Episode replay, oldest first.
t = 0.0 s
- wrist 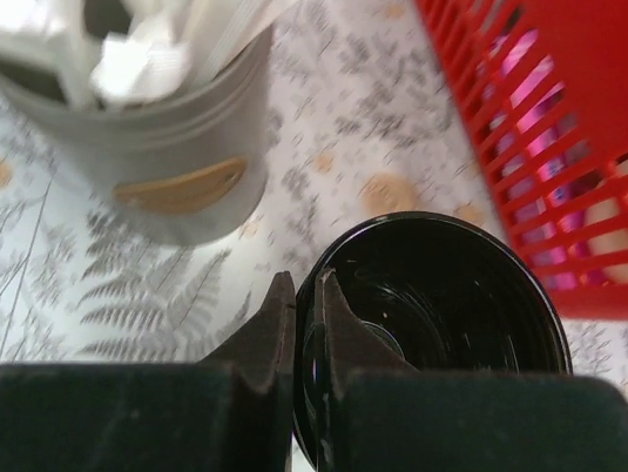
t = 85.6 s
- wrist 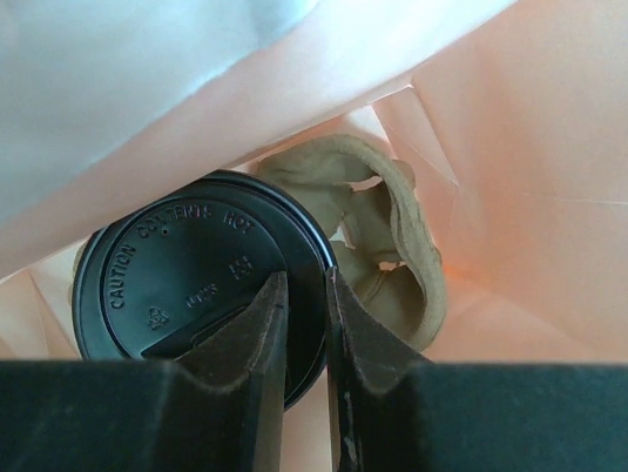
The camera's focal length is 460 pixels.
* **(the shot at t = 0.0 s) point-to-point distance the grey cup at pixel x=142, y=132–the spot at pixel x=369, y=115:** 0.208 metres
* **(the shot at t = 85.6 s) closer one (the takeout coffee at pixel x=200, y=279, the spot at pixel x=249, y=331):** The spot at pixel x=249, y=331
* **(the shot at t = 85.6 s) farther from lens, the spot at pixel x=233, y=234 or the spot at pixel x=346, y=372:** The spot at pixel x=233, y=234
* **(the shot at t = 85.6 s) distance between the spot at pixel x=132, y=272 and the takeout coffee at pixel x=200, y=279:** 0.022 metres
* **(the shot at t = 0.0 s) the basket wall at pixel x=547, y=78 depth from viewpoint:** 0.221 metres
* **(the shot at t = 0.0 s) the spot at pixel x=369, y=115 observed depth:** 0.322 metres
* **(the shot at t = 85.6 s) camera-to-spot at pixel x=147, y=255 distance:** 0.153 metres
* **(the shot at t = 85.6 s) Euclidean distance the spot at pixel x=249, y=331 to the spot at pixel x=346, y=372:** 0.029 metres
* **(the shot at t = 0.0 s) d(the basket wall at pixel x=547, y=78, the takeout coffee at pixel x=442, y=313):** 0.127 metres
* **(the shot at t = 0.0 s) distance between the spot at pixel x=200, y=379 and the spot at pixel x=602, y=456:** 0.028 metres
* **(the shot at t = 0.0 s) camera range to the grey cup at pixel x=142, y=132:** 0.144 metres
